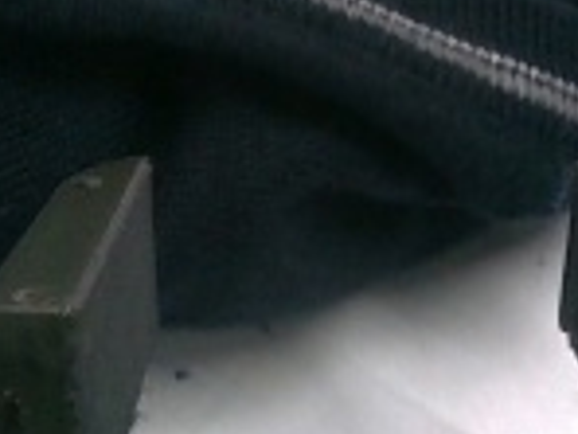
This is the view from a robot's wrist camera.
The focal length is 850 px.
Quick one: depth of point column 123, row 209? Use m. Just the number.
0.087
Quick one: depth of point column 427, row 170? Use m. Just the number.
0.133
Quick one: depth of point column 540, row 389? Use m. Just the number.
0.157
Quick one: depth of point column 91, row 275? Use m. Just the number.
0.075
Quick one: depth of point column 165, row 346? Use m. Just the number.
0.167
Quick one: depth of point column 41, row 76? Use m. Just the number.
0.106
